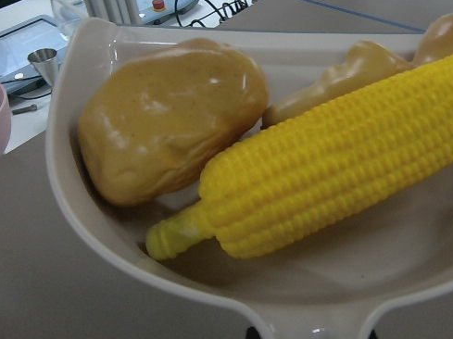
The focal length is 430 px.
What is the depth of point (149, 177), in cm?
17.7
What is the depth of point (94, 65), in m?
0.23
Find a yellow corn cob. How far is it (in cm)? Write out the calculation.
Pixel: (330, 162)
Edges: (338, 97), (384, 198)
Span in the image = sqrt((384 - 338)^2 + (198 - 97)^2) = 111 px
Real span ≈ 4.4 cm
Distance = focal length * real span / span in the image = 430 * 4.4 / 111 = 17.0 cm
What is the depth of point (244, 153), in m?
0.17
